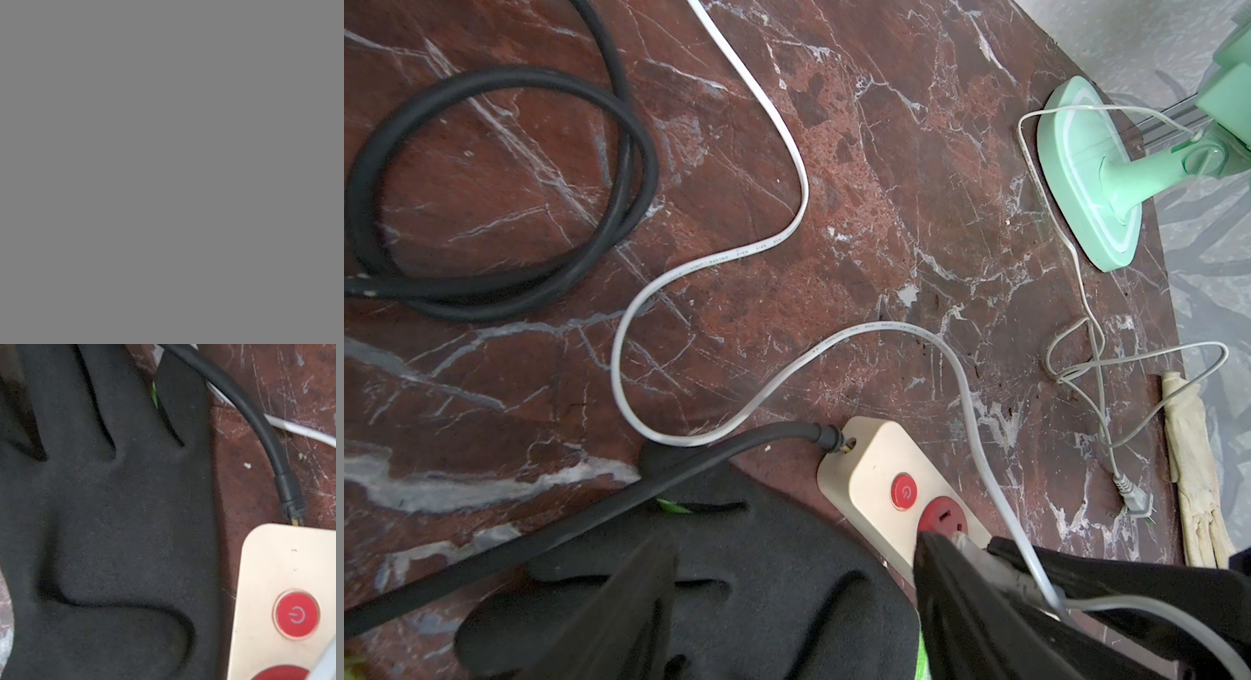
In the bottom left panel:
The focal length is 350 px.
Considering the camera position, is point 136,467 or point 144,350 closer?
point 136,467

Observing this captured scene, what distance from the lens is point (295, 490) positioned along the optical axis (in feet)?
0.454

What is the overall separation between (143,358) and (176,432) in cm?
4.3

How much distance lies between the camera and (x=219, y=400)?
171 mm

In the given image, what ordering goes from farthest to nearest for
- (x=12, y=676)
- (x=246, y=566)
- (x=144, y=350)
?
1. (x=144, y=350)
2. (x=12, y=676)
3. (x=246, y=566)

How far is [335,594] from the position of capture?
0.381ft

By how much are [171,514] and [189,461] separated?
0.075ft

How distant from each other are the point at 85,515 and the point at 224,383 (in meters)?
0.079

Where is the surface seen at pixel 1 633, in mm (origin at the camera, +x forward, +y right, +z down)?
(172, -69, 50)

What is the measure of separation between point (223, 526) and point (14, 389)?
116mm

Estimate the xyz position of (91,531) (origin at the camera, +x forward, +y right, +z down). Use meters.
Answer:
(0.160, -0.029, 0.008)

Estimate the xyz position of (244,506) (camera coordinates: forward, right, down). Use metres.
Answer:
(0.159, 0.036, -0.003)

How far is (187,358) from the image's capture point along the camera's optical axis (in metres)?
0.161

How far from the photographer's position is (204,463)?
15.6 cm

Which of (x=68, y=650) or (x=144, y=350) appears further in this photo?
(x=144, y=350)

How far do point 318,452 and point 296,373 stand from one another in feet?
0.128

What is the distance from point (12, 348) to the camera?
198 mm

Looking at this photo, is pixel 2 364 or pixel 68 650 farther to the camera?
pixel 2 364

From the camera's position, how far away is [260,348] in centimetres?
17.2

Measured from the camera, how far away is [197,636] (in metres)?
0.141

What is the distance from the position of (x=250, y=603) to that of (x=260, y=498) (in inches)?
2.08

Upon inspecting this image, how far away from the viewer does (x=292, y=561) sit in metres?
0.122

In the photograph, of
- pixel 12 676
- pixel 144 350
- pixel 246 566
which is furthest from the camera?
pixel 144 350
